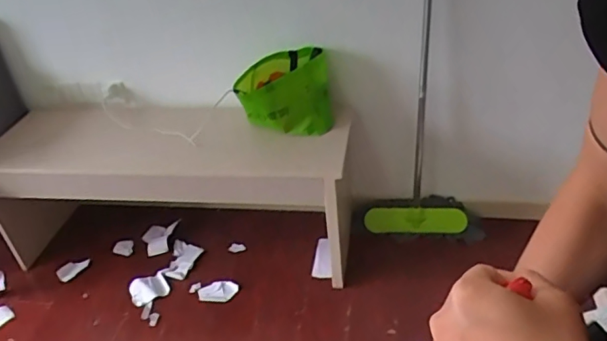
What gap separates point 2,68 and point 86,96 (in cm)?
50.0

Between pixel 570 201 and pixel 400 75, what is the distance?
126.0 cm

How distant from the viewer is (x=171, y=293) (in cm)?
180.5

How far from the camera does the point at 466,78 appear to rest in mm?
1700

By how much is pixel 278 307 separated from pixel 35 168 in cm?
92.4

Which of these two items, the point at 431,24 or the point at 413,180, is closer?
the point at 431,24

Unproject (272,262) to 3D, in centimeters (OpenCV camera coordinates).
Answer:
(-11.3, 33.6, 188.7)

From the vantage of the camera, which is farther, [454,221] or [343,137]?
[454,221]

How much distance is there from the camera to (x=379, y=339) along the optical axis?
1564 mm

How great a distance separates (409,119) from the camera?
1.70 m

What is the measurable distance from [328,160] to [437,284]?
1.815 ft

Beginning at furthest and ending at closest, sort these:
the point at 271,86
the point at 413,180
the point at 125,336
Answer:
the point at 413,180 → the point at 125,336 → the point at 271,86

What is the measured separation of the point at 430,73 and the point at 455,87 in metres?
0.13

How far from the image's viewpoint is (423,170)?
1830mm

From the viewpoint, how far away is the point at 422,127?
173.2 centimetres

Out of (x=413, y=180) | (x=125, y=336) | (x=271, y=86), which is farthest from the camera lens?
(x=413, y=180)

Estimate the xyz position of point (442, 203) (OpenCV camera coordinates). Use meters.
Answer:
(0.516, 0.122, 1.919)

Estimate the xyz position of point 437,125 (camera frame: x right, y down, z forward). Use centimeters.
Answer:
(45.6, -15.2, 175.3)

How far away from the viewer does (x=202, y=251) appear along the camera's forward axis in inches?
76.07

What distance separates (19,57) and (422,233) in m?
1.66

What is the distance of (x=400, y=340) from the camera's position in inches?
61.09

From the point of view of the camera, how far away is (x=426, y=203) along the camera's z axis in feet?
6.29
